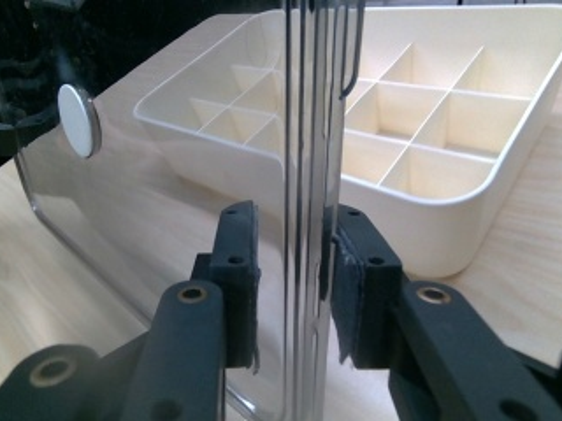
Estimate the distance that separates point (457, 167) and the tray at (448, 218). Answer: 68 mm.
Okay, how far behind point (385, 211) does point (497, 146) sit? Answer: 81 mm.
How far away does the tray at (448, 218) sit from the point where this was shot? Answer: 184 mm.
